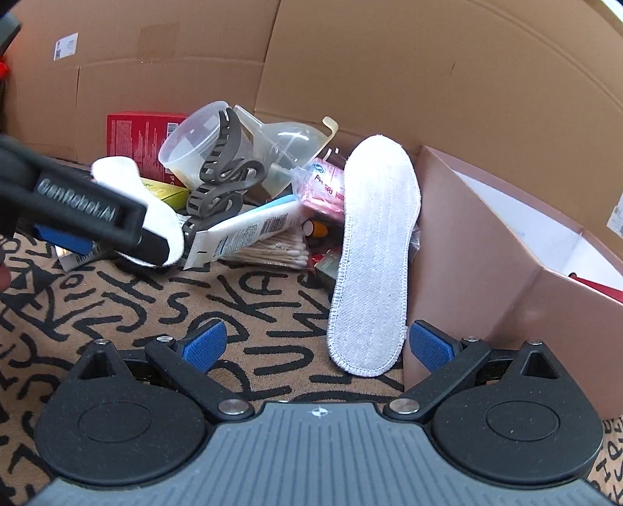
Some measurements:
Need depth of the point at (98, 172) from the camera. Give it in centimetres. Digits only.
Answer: 24.9
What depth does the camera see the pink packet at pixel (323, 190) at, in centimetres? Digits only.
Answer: 23.0
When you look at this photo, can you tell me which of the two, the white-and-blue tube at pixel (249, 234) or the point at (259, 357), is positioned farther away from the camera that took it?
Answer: white-and-blue tube at pixel (249, 234)
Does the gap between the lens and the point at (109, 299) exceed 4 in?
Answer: yes
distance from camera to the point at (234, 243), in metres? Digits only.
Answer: 0.214
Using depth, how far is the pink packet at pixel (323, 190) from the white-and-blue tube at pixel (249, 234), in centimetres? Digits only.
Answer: 6.8
